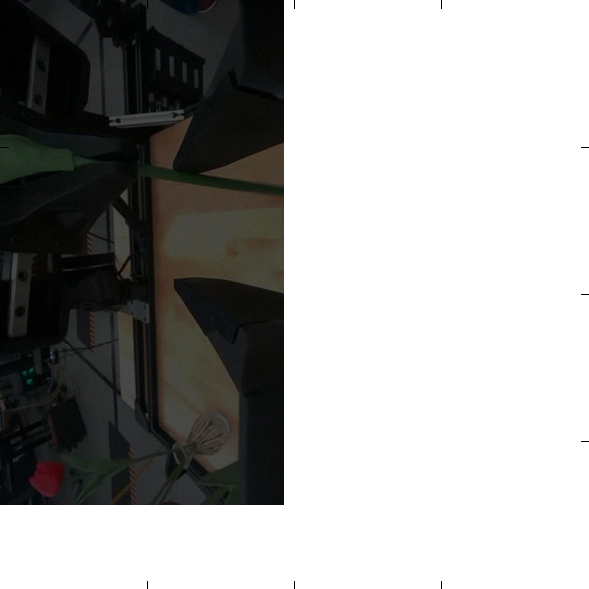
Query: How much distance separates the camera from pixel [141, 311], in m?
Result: 0.648m
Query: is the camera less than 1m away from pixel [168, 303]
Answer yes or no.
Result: yes
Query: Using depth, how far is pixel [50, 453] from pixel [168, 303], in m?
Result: 4.603m
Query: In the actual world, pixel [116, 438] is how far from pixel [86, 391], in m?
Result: 0.761m
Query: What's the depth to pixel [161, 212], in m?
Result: 0.586m
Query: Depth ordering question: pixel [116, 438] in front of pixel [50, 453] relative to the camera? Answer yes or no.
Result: yes
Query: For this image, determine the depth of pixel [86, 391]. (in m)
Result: 3.360m
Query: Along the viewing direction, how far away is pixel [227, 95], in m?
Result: 0.062m
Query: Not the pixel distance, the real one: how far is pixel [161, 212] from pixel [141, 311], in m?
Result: 0.253m
